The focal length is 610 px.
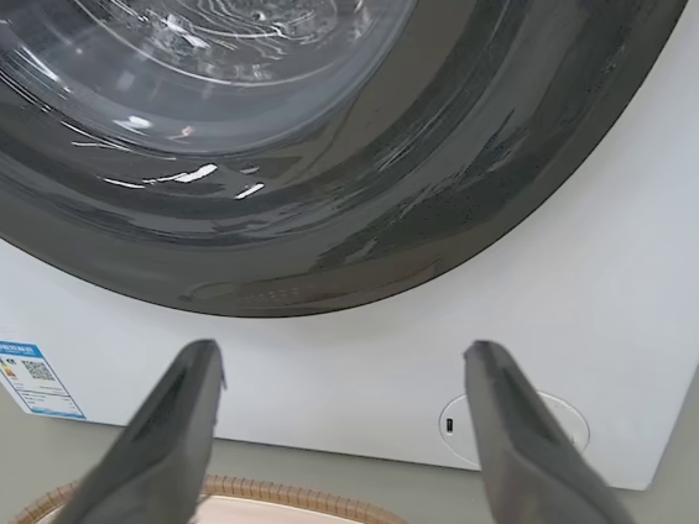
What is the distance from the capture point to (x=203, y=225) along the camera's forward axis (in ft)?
1.223

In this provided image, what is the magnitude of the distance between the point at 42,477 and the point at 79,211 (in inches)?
14.18

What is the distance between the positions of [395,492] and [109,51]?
0.420 metres

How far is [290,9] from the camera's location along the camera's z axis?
350 mm

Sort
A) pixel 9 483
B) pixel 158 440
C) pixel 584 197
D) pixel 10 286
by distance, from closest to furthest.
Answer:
pixel 158 440 < pixel 584 197 < pixel 10 286 < pixel 9 483

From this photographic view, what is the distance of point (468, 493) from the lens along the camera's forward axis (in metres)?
0.529

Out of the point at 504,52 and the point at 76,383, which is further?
the point at 76,383

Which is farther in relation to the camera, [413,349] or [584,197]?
[413,349]

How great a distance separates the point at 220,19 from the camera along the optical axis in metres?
0.365

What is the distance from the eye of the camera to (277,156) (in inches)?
13.78

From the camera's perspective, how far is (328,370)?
481 millimetres

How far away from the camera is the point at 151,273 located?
397 millimetres

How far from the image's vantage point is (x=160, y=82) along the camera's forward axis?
378 mm

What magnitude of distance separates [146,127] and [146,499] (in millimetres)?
336

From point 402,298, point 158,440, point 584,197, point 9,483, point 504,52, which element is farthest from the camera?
point 9,483

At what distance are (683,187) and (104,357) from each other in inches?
18.25

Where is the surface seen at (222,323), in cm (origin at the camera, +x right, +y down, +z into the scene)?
(-10.0, 4.8, 46.8)

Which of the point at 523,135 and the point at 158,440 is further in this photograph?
the point at 523,135

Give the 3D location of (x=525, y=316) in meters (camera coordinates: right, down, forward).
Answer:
(0.117, 0.037, 0.408)

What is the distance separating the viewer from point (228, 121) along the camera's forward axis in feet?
1.203

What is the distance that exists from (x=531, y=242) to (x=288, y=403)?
25.9cm

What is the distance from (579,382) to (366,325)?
0.521 ft

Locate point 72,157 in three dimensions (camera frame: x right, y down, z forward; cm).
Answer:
(-17.3, -6.5, 37.8)
